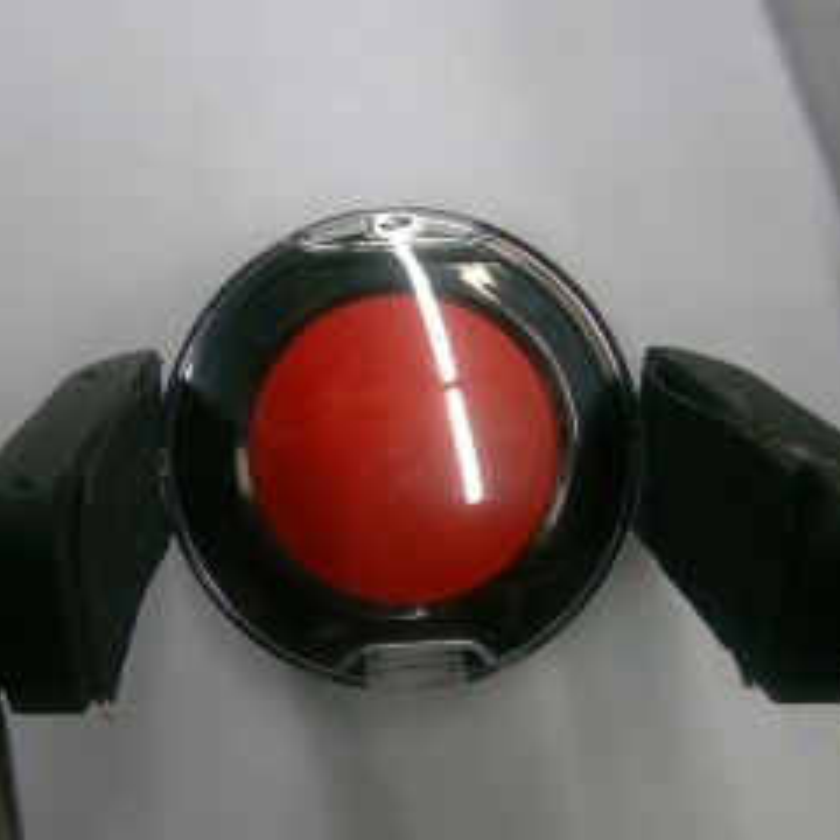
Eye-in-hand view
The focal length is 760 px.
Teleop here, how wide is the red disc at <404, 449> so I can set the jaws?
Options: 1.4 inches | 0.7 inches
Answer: 1.4 inches
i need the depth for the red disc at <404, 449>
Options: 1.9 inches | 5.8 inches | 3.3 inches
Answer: 3.3 inches
